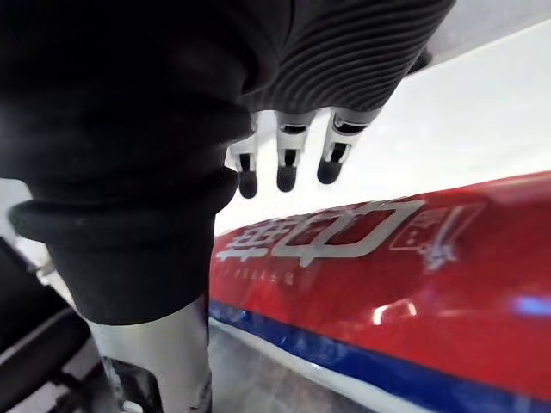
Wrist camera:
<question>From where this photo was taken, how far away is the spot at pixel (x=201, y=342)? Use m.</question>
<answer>Roughly 0.072 m</answer>
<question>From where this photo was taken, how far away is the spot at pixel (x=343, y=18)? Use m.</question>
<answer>Roughly 0.057 m</answer>
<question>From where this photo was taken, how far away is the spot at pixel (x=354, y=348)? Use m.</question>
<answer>Roughly 0.064 m</answer>
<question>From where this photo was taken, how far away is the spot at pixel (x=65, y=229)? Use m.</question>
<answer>Roughly 0.050 m</answer>
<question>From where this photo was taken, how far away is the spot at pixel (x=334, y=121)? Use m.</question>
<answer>Roughly 0.129 m</answer>
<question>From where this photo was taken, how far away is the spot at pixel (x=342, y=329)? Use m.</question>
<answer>Roughly 0.068 m</answer>
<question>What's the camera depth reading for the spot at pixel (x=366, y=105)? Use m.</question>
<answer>Roughly 0.096 m</answer>
